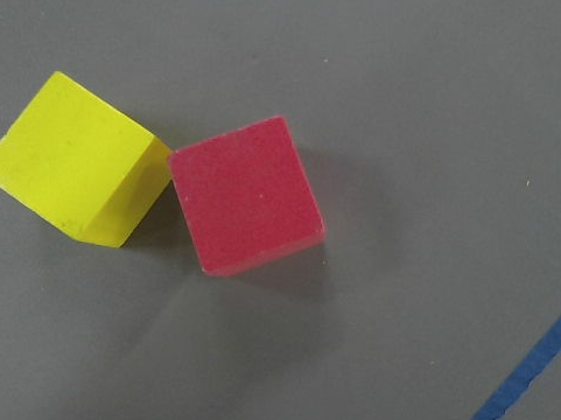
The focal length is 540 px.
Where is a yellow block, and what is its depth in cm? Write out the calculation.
Location: (75, 160)
Edge pixels: (16, 119), (147, 210)
Apparent size = √((147 - 16)² + (210 - 119)²) = 160 px
Actual size ≈ 6.5 cm
Distance = focal length × actual size / apparent size = 540 × 6.5 / 160 = 21.9 cm
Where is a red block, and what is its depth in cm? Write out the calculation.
Location: (243, 189)
Edge pixels: (186, 219), (305, 177)
Apparent size = √((305 - 186)² + (219 - 177)²) = 126 px
Actual size ≈ 4.8 cm
Distance = focal length × actual size / apparent size = 540 × 4.8 / 126 = 20.6 cm
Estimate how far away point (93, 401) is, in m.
0.244
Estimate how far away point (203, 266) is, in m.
0.202
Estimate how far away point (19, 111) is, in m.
0.264
